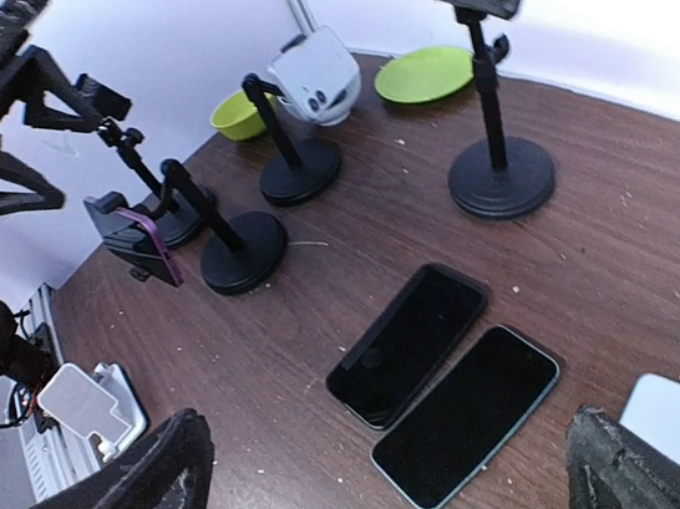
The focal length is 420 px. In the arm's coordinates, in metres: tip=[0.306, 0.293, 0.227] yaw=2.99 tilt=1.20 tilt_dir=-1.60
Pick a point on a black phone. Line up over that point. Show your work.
Black phone: pixel (402, 350)
Going straight down, the gripper lands at: (481, 496)
Gap right in the picture ~ -0.051 m
Gap up in the picture ~ 0.125 m
Picture right, in the arm's axes = (cos(yaw), sin(yaw)) = (cos(2.99), sin(2.99)) = (-0.989, 0.151)
Picture up, in the arm's axes = (-sin(yaw), cos(yaw)) = (-0.151, -0.989)
Move = gap right * picture right + gap up * picture up = -0.051 * (-0.989, 0.151) + 0.125 * (-0.151, -0.989) = (0.032, -0.131) m
Target = tip + move = (0.306, 0.293) + (0.032, -0.131) = (0.338, 0.162) m
Distance to move = sqrt(0.032**2 + (-0.131)**2) = 0.135 m
Lined up before the move (within 0.02 m)? 0.135 >= 0.02, so no
